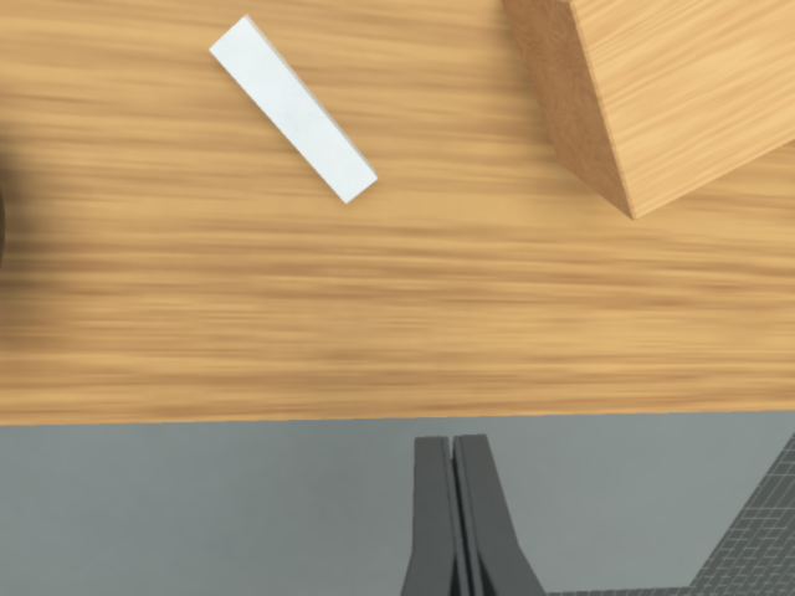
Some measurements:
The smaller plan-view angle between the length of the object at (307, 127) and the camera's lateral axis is 53°.
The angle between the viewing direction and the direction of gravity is 32°.
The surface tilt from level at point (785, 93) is 0°.
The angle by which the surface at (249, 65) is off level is 0°.
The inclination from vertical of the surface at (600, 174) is 0°.
